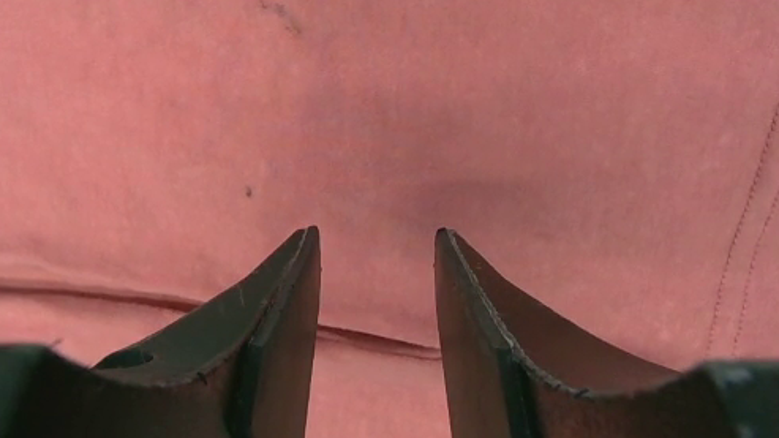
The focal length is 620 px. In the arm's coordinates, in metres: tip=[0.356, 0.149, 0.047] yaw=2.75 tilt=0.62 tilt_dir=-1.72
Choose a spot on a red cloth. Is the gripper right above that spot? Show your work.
Red cloth: at (141, 68)
Going straight down, the gripper lands at: (397, 196)
Error right in the image ≈ -0.076 m
Error up in the image ≈ 0.037 m
Image right, in the arm's axes = (cos(yaw), sin(yaw)) = (cos(2.75), sin(2.75)) = (-0.924, 0.382)
Image up, in the arm's axes = (-sin(yaw), cos(yaw)) = (-0.382, -0.924)
Move = error right × image right + error up × image up = -0.076 × (-0.924, 0.382) + 0.037 × (-0.382, -0.924) = (0.056, -0.063) m
Goal = tip + move = (0.356, 0.149) + (0.056, -0.063) = (0.412, 0.086) m
Length of the move = √(0.056² + (-0.063)²) = 0.084 m
Lined up (within 0.02 m)? 0.084 ≥ 0.02, so no
